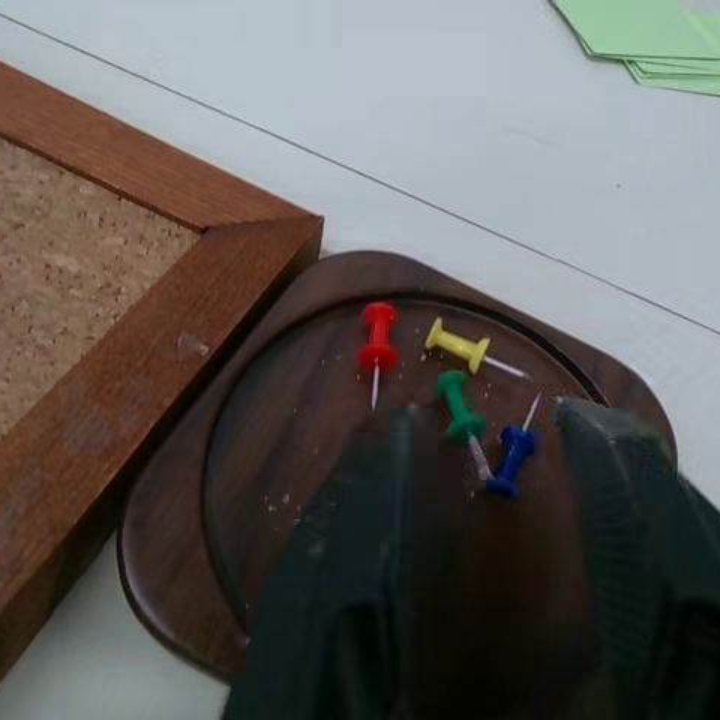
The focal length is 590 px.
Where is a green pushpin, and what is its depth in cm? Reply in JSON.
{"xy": [465, 426], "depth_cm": 12.5}
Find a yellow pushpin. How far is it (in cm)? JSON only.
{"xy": [470, 351], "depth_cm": 13.7}
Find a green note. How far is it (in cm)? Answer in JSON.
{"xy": [615, 29], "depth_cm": 26.8}
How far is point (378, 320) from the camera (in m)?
0.133
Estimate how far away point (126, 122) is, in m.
0.159
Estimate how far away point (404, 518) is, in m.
0.068
